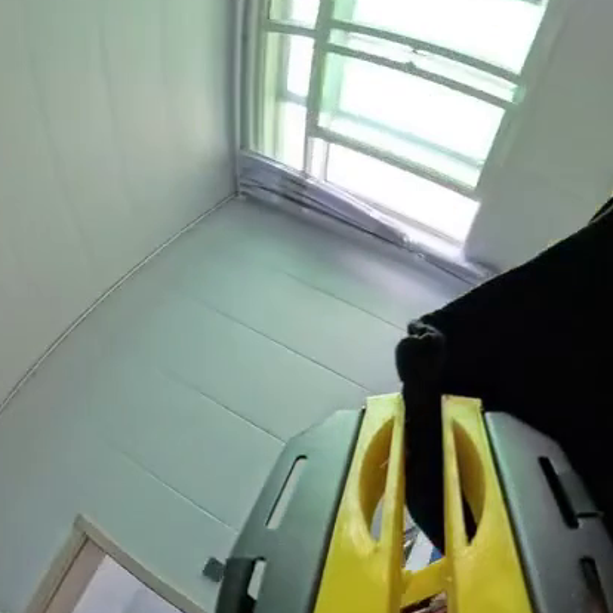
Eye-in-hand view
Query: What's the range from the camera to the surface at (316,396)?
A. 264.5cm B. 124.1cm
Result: A. 264.5cm
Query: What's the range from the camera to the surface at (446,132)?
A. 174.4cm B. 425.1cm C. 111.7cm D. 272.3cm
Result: D. 272.3cm
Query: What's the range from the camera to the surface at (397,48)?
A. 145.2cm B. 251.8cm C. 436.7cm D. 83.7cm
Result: B. 251.8cm
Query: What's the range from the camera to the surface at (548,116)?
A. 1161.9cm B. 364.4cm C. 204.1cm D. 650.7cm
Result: C. 204.1cm
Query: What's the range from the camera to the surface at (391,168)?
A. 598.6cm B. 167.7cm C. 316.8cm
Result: C. 316.8cm
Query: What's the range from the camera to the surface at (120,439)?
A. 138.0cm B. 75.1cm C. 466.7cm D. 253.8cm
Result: D. 253.8cm
